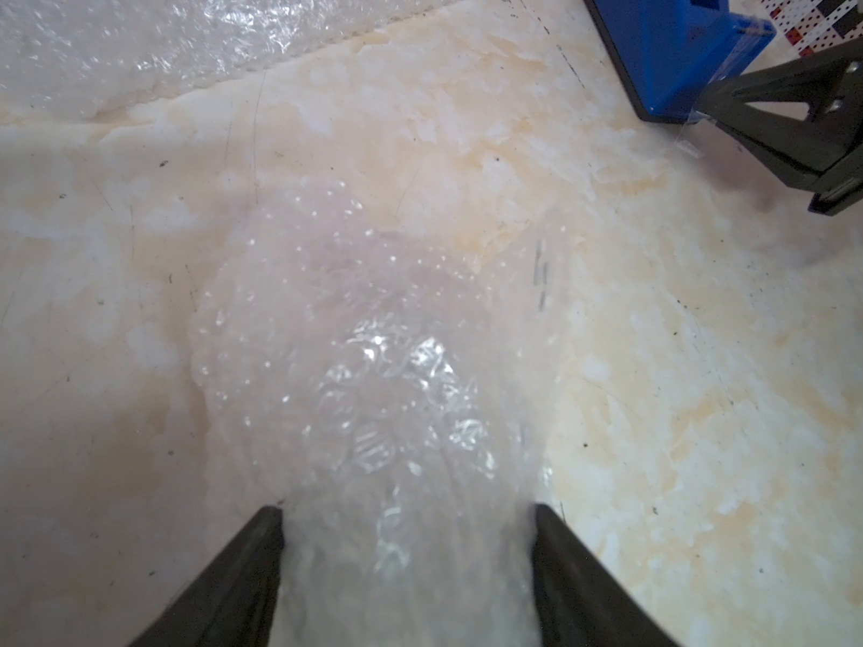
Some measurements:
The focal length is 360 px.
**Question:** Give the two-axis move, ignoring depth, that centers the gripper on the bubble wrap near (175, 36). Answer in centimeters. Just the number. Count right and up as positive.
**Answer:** [-10.0, 12.1]

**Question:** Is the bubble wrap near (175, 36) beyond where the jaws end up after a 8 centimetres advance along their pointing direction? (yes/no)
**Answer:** yes

